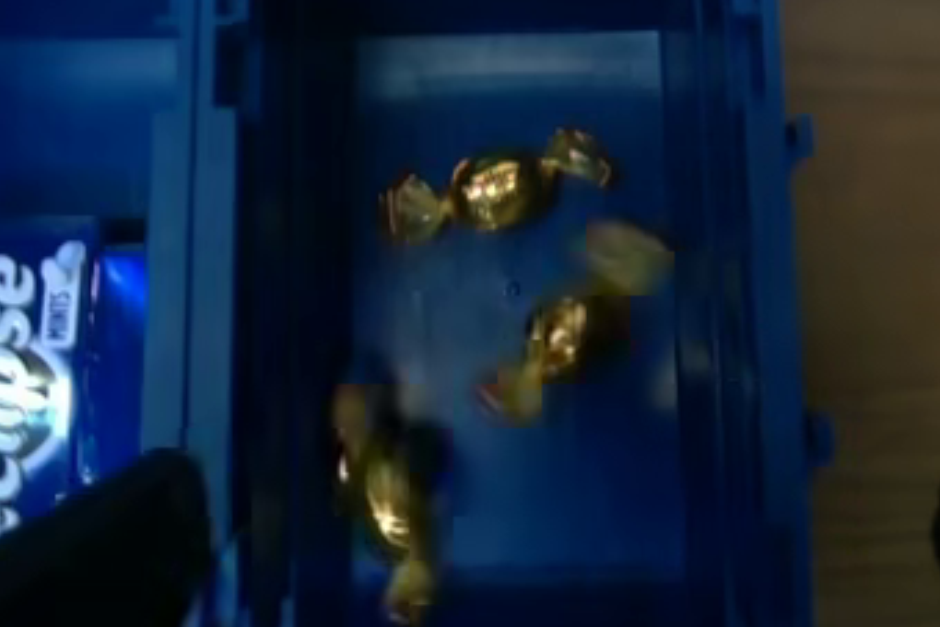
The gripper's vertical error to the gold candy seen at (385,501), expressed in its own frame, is 8.5 centimetres down.
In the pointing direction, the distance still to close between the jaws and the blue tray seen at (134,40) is 14.3 centimetres.
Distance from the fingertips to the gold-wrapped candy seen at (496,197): 12.5 centimetres.
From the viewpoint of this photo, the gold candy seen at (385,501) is 20.2 centimetres away.
